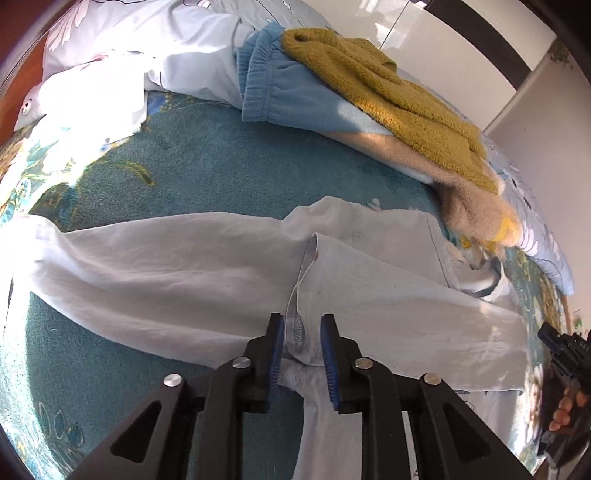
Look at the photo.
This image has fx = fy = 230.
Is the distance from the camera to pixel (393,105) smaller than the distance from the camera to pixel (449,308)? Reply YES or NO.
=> NO
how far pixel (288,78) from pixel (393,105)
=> 14.8 cm
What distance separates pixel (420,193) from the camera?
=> 26.2 cm
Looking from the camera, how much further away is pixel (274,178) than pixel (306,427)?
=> 8.7 cm
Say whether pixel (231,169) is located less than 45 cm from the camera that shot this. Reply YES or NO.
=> YES
